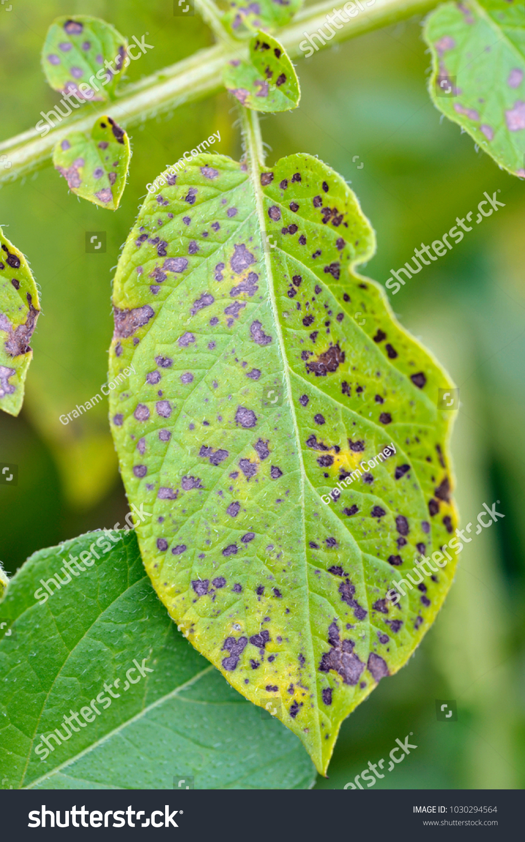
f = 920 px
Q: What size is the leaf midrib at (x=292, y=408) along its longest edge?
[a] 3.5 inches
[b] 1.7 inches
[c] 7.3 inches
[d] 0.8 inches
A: [a] 3.5 inches
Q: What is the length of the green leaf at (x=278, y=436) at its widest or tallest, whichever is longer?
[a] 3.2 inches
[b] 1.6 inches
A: [a] 3.2 inches
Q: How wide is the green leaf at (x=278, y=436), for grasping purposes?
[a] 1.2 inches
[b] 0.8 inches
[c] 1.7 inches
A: [c] 1.7 inches
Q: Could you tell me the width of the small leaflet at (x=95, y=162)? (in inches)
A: 0.4 inches
